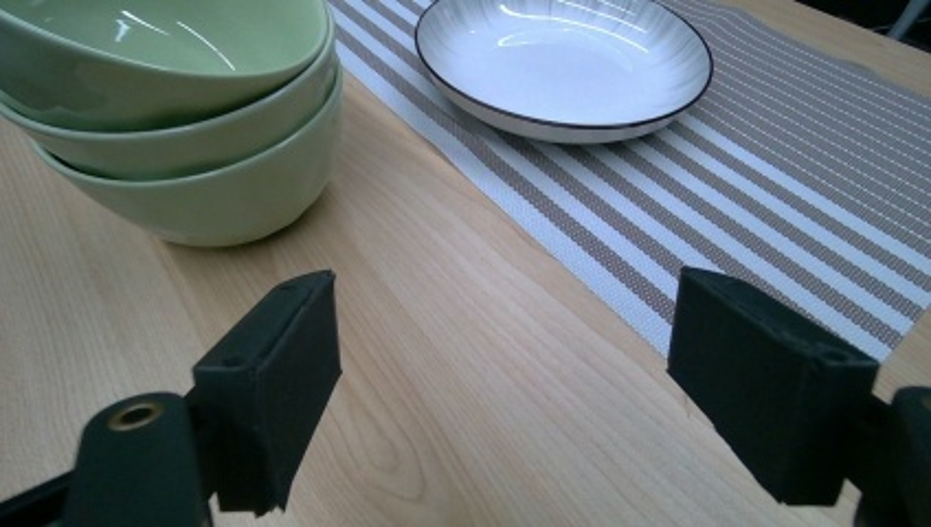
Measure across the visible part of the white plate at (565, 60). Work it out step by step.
Actual span ≈ 16.6 cm
Opposite edges: (429, 71), (710, 71)
Apparent span = 710 - 429 = 281 px
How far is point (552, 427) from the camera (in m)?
0.181
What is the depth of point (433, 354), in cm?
19.7
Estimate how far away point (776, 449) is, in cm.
7.2
